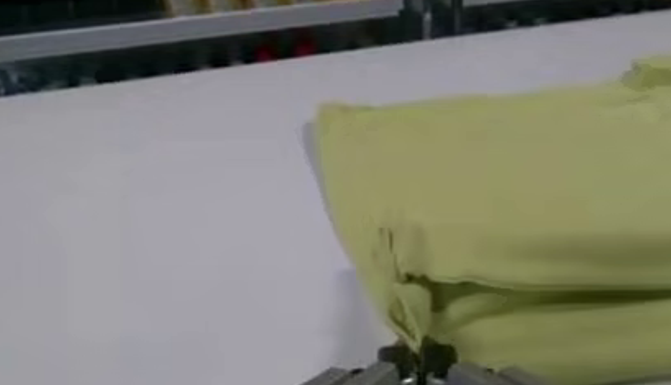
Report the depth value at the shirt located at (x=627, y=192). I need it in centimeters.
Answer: 30.9 cm
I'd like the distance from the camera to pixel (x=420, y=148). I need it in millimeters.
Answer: 365 mm
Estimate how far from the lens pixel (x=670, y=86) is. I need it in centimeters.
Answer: 43.1 cm
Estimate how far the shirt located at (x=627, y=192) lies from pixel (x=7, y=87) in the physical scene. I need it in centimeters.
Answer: 121.0 cm
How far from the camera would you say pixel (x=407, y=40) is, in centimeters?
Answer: 106.8 cm
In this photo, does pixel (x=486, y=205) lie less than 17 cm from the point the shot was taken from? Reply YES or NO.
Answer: NO
